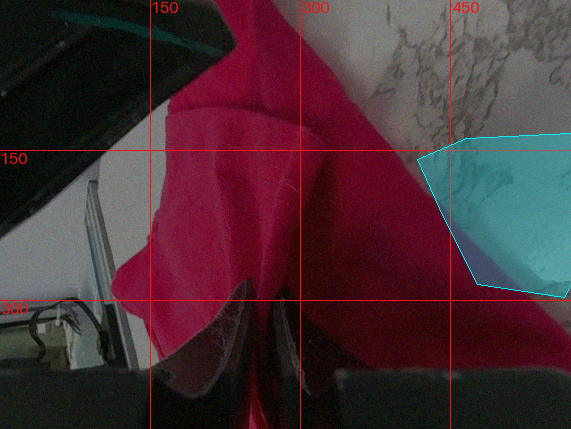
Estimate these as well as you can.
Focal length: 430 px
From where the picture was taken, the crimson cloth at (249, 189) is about 6.8 in away.
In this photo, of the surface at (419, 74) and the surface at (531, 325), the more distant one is the surface at (419, 74).
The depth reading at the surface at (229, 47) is 4.6 in.
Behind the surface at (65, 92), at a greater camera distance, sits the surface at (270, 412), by 0.8 in.
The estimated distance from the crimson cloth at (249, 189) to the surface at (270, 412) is 3.4 in.
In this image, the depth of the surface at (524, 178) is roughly 3.9 in.
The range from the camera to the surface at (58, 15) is 3.8 in.
